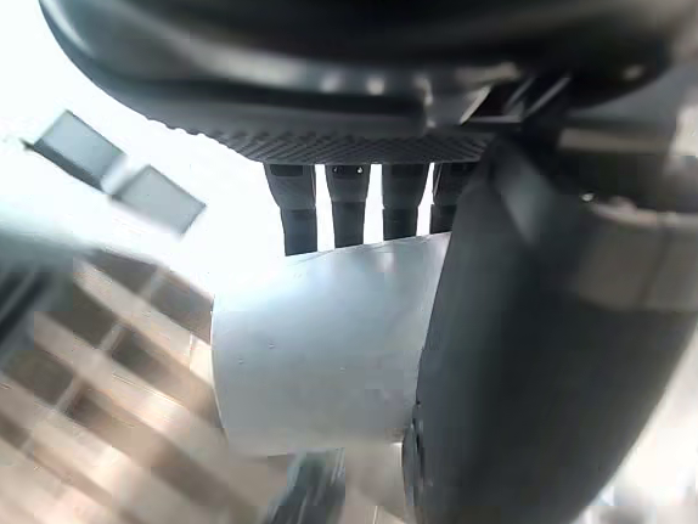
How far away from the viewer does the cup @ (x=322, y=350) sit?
About 9.3 centimetres
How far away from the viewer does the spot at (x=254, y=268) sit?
About 10.7 centimetres
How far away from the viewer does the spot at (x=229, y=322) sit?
About 9.9 centimetres
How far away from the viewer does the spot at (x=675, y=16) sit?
About 3.8 centimetres
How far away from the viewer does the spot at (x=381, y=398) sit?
About 9.0 centimetres
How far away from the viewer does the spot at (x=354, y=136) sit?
About 6.2 centimetres
